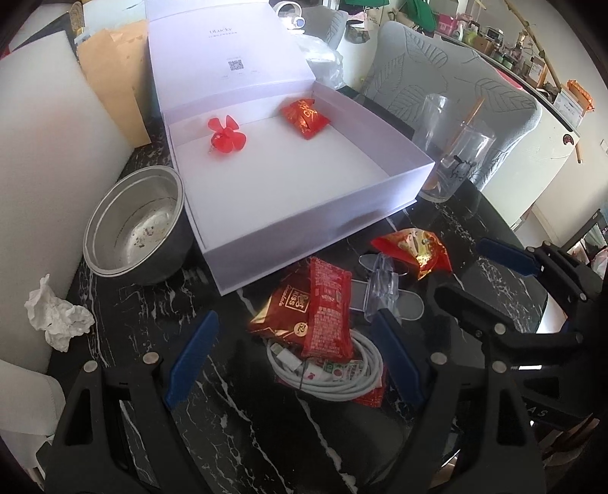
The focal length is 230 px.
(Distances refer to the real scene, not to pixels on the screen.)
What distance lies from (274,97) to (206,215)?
0.201 meters

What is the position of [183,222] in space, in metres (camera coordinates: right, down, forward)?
(-0.075, -0.014, 0.142)

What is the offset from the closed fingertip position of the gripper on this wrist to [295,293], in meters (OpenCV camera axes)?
(0.000, -0.001, 0.028)

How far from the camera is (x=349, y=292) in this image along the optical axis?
171mm

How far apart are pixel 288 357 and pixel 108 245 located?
173 millimetres

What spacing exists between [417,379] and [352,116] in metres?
0.291

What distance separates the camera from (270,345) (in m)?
0.139

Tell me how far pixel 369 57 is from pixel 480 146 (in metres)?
0.643

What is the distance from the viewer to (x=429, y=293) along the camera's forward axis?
180mm

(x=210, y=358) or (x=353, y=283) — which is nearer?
(x=210, y=358)

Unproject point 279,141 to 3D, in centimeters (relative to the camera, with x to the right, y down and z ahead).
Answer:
(-2.0, -12.9, 27.3)

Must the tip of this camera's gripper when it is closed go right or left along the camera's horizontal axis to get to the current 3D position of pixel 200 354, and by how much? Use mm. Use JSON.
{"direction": "left", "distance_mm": 41}

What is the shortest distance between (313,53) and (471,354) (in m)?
0.449

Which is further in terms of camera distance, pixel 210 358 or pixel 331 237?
pixel 331 237

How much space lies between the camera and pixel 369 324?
6.47 inches

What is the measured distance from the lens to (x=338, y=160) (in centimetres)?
25.9

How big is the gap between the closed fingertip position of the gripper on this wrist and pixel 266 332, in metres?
0.029

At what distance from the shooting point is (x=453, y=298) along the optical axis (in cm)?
10.7

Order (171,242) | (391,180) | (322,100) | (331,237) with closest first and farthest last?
1. (171,242)
2. (391,180)
3. (331,237)
4. (322,100)

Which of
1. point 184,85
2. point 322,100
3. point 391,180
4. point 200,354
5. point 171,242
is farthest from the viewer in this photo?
point 322,100

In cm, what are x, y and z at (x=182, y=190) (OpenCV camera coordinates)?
(-7.7, -3.7, 14.3)

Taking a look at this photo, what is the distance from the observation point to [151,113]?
0.286 meters

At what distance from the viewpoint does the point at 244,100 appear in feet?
0.864

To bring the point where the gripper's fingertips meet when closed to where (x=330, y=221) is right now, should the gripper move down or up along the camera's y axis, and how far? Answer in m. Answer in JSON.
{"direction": "up", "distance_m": 0.051}

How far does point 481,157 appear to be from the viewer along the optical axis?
0.171m

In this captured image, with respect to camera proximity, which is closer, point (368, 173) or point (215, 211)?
point (215, 211)

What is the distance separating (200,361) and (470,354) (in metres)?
0.214
